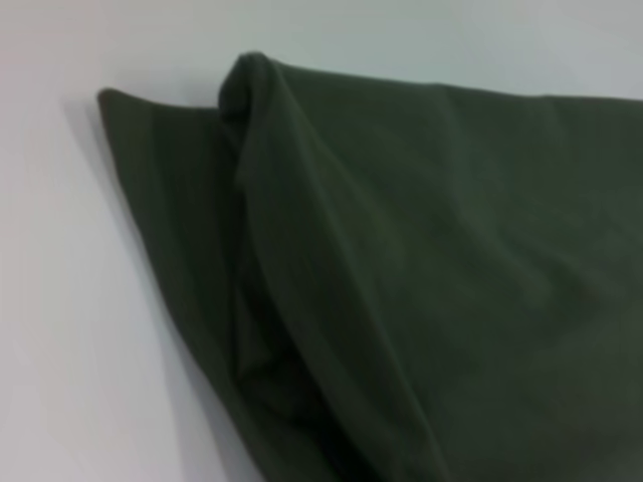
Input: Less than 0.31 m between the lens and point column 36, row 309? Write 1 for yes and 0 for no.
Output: 1
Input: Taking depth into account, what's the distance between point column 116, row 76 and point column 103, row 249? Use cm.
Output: The distance is about 9.6 cm.
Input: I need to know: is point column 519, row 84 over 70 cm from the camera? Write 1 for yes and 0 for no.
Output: 0
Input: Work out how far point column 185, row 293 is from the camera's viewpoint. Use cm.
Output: Roughly 22.9 cm from the viewpoint.
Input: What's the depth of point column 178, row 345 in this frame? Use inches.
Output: It's about 8.5 in away.
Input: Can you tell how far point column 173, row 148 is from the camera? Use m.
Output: That's 0.268 m.
